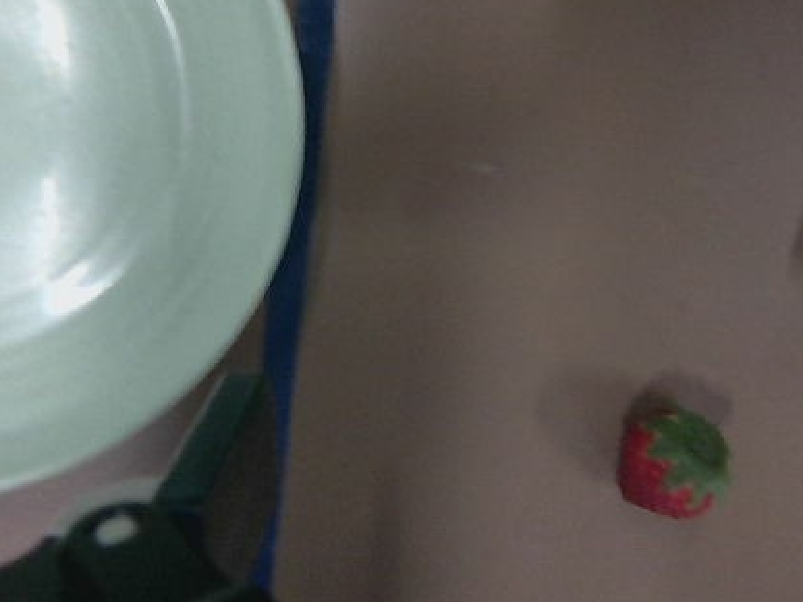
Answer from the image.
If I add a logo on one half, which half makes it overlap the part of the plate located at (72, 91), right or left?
left
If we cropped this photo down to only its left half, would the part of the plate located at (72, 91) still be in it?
yes
